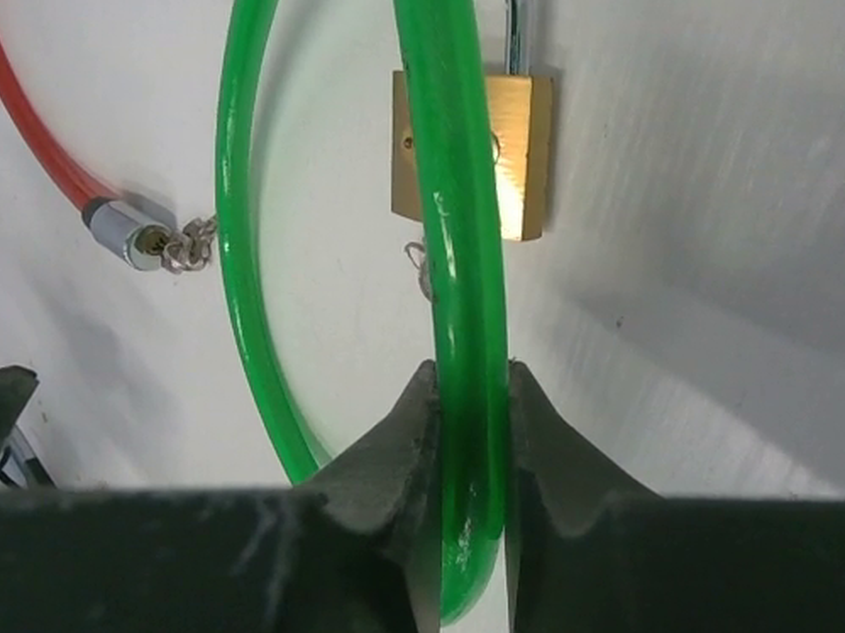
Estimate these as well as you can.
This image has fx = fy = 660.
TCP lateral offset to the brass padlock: 1 cm right
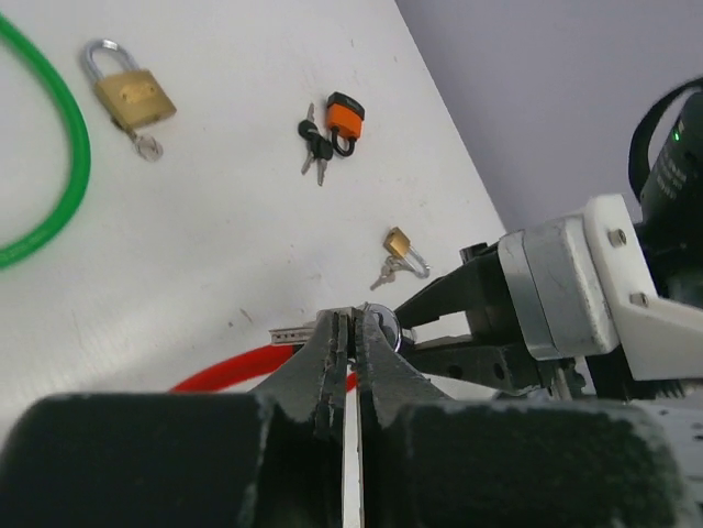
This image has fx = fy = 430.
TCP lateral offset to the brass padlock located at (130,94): 18 cm left
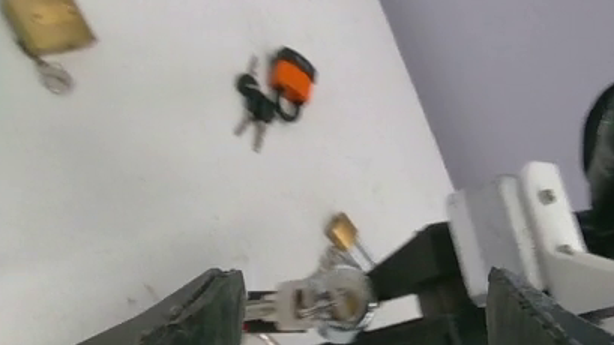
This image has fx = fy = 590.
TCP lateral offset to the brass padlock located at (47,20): 21 cm left
